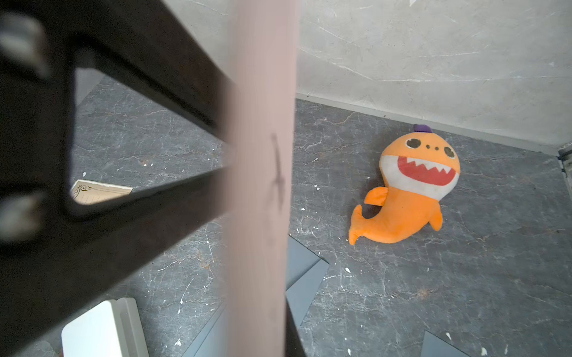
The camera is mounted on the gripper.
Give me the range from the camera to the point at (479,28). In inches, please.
14.0 in

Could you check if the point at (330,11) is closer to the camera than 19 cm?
No

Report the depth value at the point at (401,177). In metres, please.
0.355 m

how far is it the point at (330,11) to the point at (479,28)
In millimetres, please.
246 mm

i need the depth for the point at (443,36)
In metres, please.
0.373 m

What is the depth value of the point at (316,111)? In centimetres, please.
50.0 cm

